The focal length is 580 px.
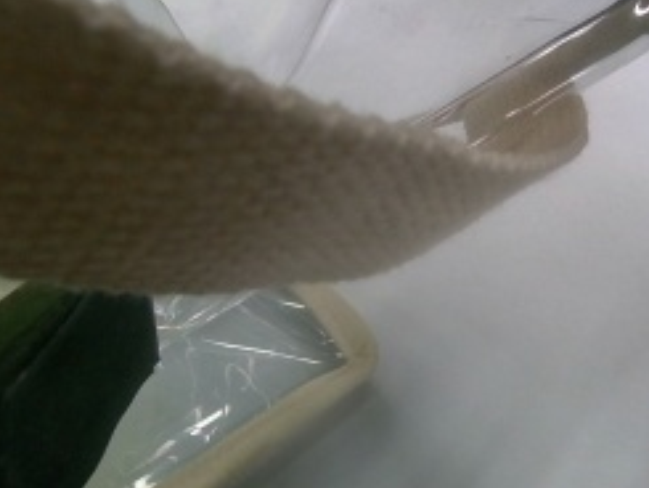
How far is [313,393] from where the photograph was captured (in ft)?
0.515

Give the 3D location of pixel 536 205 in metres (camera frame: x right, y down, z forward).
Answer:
(0.096, -0.017, 0.253)

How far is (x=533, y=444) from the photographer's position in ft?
0.552

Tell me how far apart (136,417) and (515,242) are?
0.156 metres

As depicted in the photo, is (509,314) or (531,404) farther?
(509,314)

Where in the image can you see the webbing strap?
(133, 179)

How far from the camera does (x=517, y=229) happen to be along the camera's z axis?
23.9 cm

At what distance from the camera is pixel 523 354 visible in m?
0.192

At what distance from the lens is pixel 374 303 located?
19.6 centimetres

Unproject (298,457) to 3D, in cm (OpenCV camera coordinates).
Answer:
(-0.7, 5.6, 15.4)

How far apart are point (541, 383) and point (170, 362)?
4.54 inches

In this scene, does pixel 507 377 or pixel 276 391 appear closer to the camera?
pixel 276 391

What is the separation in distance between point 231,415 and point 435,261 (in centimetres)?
9.8

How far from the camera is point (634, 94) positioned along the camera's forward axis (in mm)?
359

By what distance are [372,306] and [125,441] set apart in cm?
8.6

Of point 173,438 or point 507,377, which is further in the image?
point 507,377

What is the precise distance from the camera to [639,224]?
0.844 ft

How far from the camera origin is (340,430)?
0.161 meters
